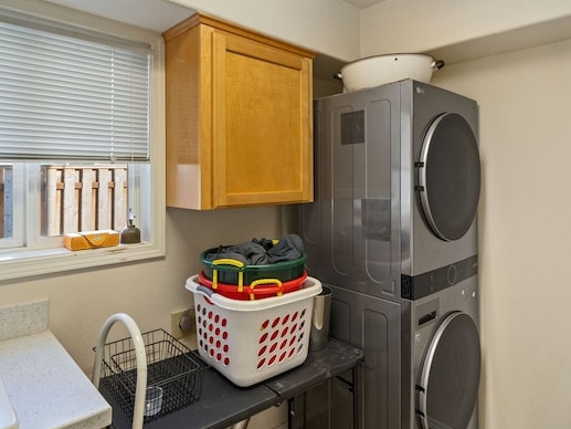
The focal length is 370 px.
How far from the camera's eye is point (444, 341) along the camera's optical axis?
165cm

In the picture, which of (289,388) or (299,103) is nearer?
(289,388)

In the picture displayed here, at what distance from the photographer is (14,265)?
127 centimetres

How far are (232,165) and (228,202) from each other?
0.16 m

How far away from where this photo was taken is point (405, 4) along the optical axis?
192 cm

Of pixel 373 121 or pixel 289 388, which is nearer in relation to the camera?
pixel 289 388

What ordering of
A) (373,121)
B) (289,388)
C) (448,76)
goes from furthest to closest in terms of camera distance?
1. (448,76)
2. (373,121)
3. (289,388)

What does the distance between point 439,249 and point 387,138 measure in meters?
0.54

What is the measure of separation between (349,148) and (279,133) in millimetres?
332

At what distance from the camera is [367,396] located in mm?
1676

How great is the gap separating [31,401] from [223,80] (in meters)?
1.20

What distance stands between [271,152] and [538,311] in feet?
5.03

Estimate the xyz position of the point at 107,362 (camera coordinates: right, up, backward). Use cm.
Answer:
(-74, -61, -152)

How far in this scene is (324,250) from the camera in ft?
6.12

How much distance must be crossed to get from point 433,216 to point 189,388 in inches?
45.4

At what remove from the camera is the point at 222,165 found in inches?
57.3

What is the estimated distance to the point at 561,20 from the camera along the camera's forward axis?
5.00 feet

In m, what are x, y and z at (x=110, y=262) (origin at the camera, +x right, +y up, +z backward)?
(-0.71, -0.20, -1.49)

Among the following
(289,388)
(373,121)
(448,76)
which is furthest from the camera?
(448,76)

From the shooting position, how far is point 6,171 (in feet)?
4.54

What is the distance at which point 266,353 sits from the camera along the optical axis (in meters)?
1.35

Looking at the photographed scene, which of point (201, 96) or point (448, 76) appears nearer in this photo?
point (201, 96)

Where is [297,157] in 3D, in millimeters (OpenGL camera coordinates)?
(56, 270, -1746)
